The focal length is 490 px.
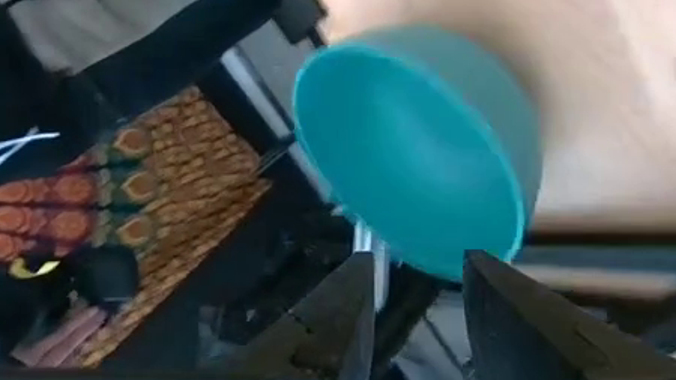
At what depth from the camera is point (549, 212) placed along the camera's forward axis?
286mm

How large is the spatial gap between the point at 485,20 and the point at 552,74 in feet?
0.138

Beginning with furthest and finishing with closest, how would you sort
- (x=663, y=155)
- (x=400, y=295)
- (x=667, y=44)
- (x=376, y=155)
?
1. (x=400, y=295)
2. (x=376, y=155)
3. (x=663, y=155)
4. (x=667, y=44)

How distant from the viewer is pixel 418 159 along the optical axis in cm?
31.7

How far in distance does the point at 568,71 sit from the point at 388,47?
8.8 centimetres

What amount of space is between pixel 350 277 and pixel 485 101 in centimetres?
13.7

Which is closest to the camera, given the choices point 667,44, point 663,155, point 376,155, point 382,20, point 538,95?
point 667,44

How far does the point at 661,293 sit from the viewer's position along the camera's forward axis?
252 millimetres

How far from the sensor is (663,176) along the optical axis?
220 mm

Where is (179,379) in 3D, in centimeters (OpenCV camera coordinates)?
(-1.1, 1.4, 3.6)

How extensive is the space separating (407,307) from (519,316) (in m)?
0.293

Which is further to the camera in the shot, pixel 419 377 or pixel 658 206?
pixel 419 377

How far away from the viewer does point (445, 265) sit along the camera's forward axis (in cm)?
29.3

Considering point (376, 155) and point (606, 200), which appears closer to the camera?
point (606, 200)

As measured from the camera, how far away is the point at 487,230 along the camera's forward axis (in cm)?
28.0

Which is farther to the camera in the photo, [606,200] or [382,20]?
[382,20]

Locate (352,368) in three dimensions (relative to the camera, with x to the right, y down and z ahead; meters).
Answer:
(0.002, 0.027, 0.073)

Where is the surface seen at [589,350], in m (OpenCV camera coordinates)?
(0.032, 0.021, 0.061)

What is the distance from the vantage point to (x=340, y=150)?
0.304m

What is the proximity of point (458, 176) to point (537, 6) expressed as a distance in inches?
4.57

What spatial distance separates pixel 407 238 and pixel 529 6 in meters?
0.156

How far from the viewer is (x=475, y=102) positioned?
19.6cm

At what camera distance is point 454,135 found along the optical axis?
296 mm
